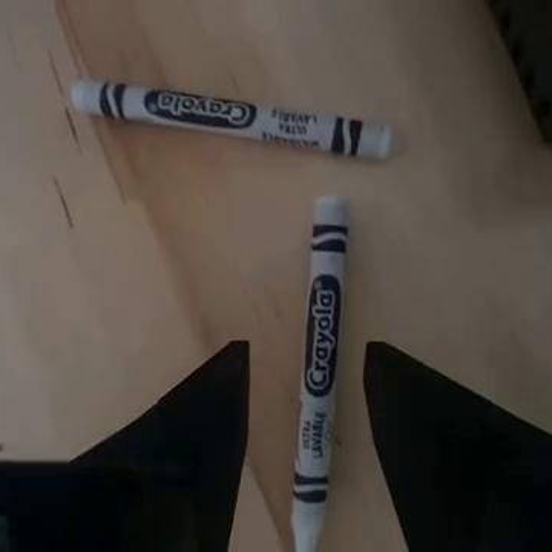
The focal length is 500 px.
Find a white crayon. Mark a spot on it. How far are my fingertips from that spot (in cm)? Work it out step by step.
Where the fingertips would meet: pixel (313, 367), depth: about 11.0 cm
White crayon: pixel (336, 135), depth: about 12.1 cm
Forward = object depth - fingertip depth = 12.1 - 11.0 = 1.1 cm
Right of the fingertips: about 0.7 cm
Down from the fingertips: about -5.4 cm
Straight-line distance = sqrt(forward^2 + right^2 + down^2) = sqrt(1.1^2 + 0.7^2 + (-5.4)^2) = 5.6 cm
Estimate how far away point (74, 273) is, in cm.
13.5
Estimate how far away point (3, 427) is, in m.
0.137
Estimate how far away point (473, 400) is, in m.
0.077
